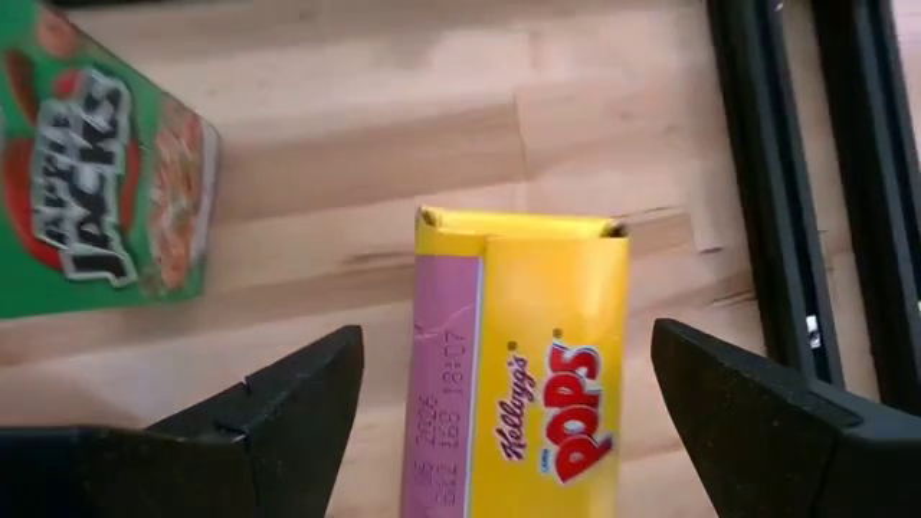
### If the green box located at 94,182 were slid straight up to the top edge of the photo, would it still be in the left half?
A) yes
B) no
A

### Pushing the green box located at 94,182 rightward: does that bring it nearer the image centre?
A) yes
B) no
A

